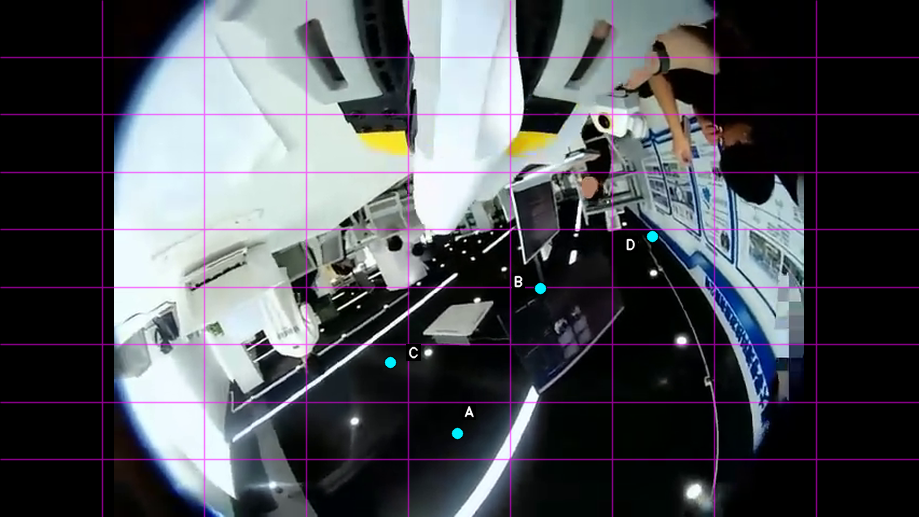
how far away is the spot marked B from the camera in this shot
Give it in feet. 2.5
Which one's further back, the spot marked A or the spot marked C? spot marked C
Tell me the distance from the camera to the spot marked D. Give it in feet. 11.4
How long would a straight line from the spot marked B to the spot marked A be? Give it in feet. 7.0
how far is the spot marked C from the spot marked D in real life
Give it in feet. 18.6
